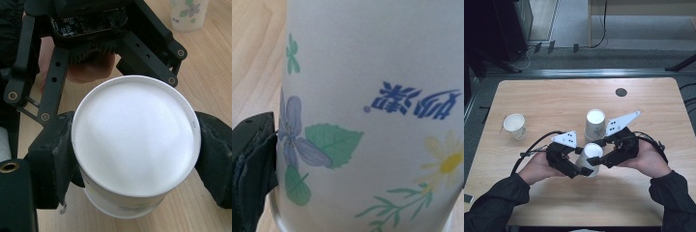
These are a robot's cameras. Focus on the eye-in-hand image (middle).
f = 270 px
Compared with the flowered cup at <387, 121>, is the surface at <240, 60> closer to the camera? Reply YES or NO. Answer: NO
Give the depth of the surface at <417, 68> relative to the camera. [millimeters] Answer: 54 mm
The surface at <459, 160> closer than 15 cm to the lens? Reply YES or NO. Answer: YES
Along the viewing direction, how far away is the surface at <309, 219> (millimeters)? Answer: 81 mm
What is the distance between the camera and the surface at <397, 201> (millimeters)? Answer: 71 mm
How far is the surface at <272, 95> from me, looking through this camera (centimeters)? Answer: 22.0 cm
